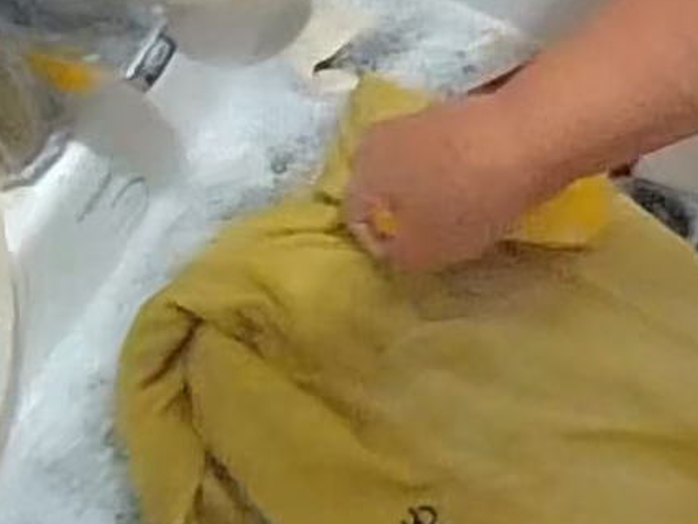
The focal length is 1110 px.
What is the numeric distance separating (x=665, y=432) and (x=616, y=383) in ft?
0.121

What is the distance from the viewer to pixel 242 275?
0.595 metres

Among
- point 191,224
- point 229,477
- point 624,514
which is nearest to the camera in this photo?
point 624,514

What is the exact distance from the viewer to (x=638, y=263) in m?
0.498

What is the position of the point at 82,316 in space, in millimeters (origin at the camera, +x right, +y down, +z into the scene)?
(-140, 29, 589)

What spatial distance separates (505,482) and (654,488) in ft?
0.229

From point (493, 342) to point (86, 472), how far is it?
0.220 m

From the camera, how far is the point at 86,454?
0.568 metres

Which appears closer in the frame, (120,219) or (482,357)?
(482,357)

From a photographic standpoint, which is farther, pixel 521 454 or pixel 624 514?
pixel 521 454

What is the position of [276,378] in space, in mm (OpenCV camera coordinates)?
(-37, 60, 565)

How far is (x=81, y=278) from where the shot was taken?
1.926ft

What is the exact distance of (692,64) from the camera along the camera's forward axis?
39.9cm

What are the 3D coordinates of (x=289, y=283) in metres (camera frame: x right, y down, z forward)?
(-0.031, 0.012, 0.587)

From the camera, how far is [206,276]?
1.961 feet

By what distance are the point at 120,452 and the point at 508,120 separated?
26.6 cm

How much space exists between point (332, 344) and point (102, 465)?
133 mm

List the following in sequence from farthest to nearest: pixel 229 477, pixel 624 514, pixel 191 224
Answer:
pixel 191 224
pixel 229 477
pixel 624 514

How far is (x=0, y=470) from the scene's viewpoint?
0.571 m

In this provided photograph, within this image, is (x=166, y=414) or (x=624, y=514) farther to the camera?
(x=166, y=414)

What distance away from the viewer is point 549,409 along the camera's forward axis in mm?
473

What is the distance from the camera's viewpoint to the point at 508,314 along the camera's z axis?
1.705ft

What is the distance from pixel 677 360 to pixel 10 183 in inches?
12.69
